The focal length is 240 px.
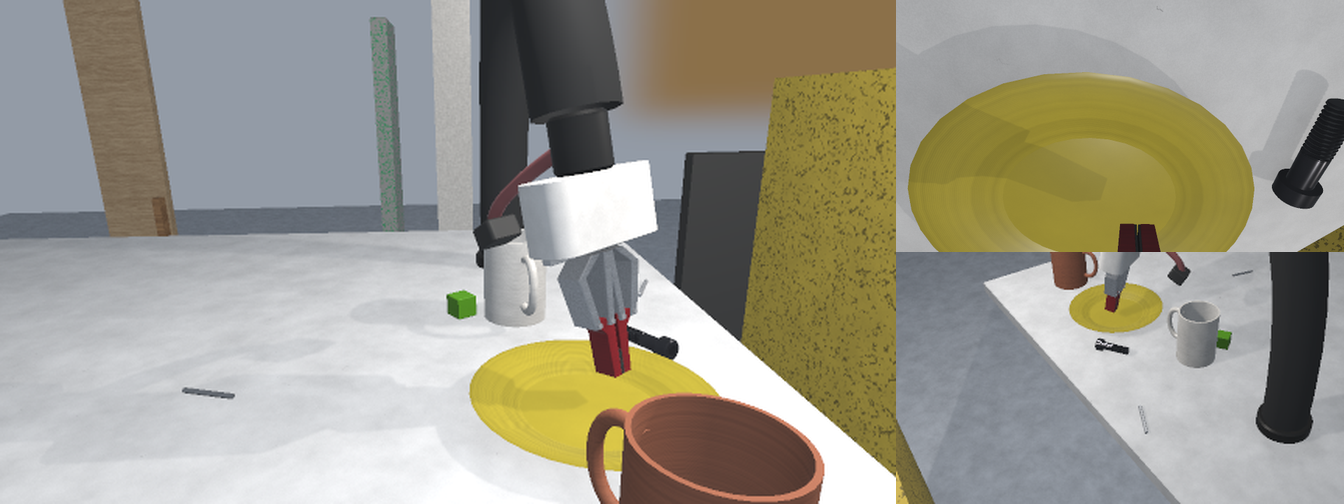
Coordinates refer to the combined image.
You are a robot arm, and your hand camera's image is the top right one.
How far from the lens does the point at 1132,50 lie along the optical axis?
0.12 metres

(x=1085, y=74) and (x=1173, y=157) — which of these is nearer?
(x=1085, y=74)

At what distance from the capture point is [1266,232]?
20.2 cm

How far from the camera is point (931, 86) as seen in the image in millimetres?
123

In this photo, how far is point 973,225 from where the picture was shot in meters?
0.16

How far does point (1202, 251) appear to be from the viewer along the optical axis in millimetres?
184

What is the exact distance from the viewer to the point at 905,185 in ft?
0.51

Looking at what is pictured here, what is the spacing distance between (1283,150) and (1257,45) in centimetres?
7.7

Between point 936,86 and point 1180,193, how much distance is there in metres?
0.16

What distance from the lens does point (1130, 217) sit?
0.18 metres

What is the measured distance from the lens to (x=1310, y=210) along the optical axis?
0.19 metres

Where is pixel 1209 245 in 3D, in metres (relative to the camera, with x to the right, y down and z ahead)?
(0.067, 0.089, 0.180)

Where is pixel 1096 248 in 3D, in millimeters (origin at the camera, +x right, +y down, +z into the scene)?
(-19, 100, 196)

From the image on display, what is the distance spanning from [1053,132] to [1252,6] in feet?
0.38

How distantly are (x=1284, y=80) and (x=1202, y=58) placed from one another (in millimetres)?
49

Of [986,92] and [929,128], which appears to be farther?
[929,128]

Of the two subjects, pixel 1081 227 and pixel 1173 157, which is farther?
pixel 1081 227

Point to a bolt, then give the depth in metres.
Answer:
[1312, 159], 0.138 metres

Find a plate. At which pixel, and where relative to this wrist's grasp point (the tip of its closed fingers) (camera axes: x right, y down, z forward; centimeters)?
[1079,169], offset (-3.6, -4.2, 0.2)
